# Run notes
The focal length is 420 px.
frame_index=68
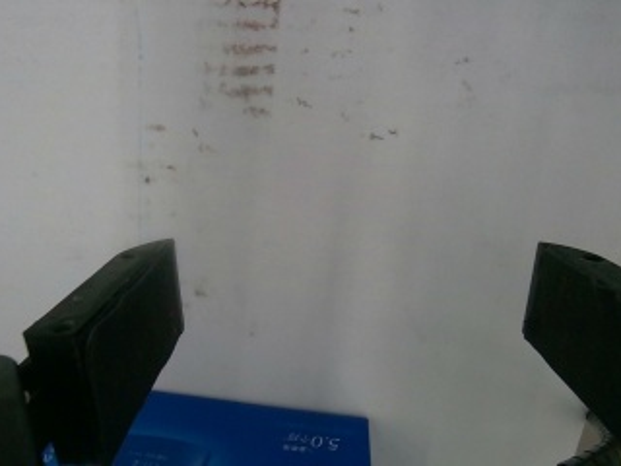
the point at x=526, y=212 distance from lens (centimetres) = 24.2
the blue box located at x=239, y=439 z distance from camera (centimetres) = 25.5
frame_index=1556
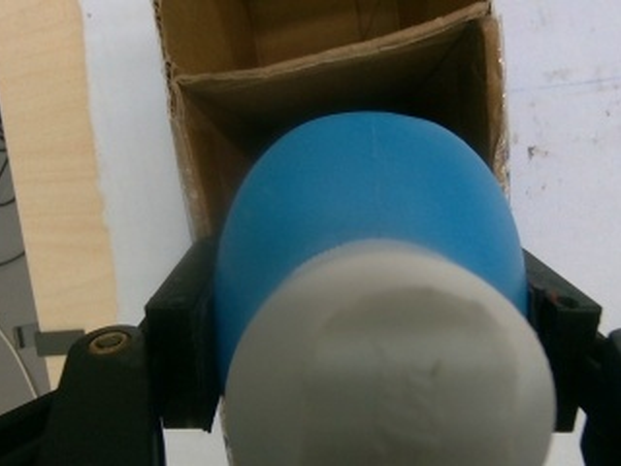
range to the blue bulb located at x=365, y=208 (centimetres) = 7.5
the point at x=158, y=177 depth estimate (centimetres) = 29.7
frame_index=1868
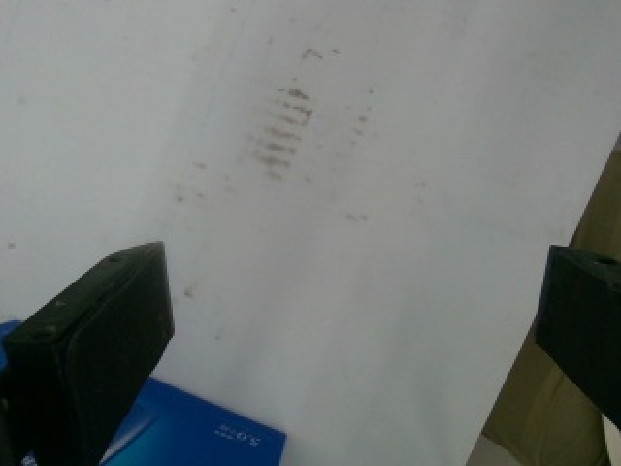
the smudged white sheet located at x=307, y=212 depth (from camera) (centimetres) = 33.4
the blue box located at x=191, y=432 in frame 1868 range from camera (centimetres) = 30.0
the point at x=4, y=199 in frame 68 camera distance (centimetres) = 26.4
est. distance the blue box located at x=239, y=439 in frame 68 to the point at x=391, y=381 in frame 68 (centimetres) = 10.2
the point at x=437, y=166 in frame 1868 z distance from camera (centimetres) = 32.8
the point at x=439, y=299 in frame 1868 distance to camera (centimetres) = 33.0
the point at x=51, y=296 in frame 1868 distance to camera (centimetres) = 34.6
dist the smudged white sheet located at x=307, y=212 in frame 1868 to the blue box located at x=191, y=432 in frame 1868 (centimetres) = 18.3
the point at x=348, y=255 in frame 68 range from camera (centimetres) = 25.5
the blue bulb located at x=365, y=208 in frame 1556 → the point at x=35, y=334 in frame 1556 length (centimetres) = 35.8
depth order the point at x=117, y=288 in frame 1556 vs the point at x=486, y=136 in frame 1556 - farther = point at x=117, y=288 in frame 1556
